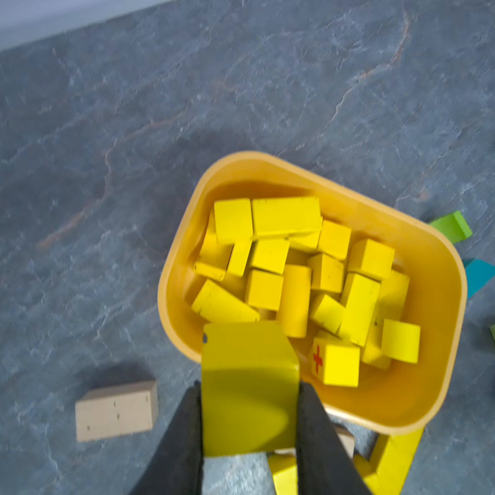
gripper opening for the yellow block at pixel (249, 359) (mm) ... 29
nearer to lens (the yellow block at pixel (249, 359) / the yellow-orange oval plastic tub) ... yellow block
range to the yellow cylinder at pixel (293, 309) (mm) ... 254
